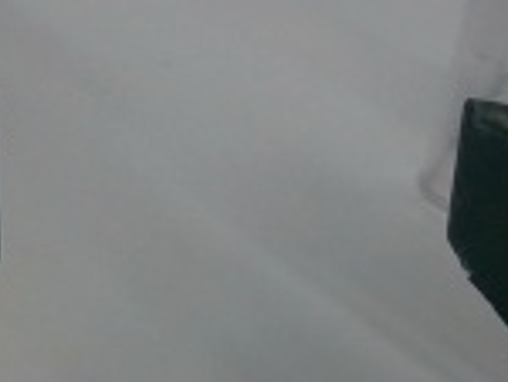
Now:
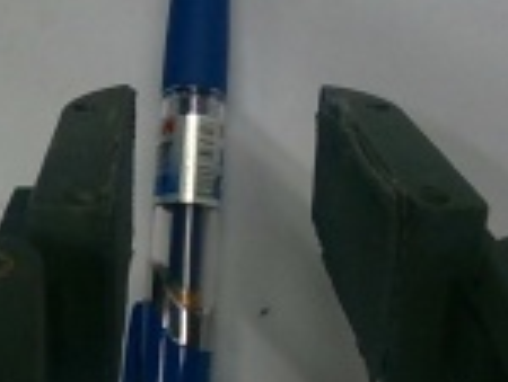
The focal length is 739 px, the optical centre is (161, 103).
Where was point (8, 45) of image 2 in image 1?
out of view
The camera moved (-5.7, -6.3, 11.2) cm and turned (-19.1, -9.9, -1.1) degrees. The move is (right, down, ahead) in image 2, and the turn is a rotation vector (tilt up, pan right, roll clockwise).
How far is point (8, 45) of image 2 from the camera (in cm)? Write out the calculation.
In image 1: out of view, so can't triangulate
Depth by eye: about 15.0 cm
